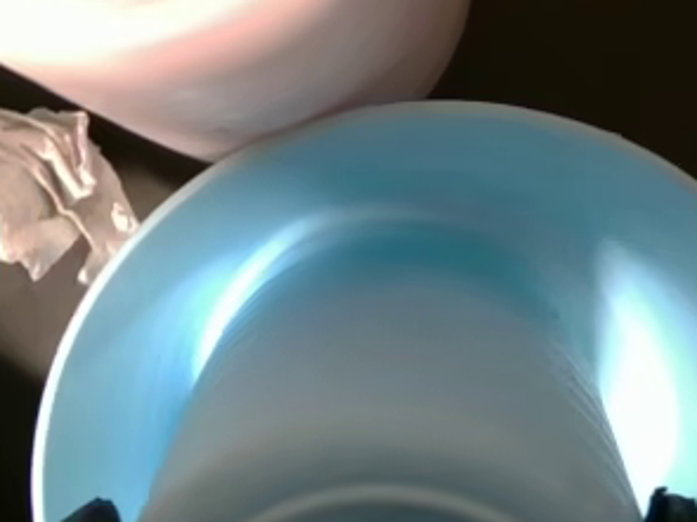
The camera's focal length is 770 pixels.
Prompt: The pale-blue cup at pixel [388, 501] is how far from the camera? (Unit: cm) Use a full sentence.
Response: The range from the camera to the pale-blue cup at pixel [388, 501] is 6.7 centimeters.

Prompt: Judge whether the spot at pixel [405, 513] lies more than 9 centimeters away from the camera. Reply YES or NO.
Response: NO

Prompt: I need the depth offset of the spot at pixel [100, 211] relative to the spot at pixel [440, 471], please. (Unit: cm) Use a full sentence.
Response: The extra depth of the spot at pixel [100, 211] over the spot at pixel [440, 471] is 5.4 centimeters.

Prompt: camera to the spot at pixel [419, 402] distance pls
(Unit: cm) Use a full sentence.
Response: The distance between the lens and the spot at pixel [419, 402] is 7.4 centimeters.

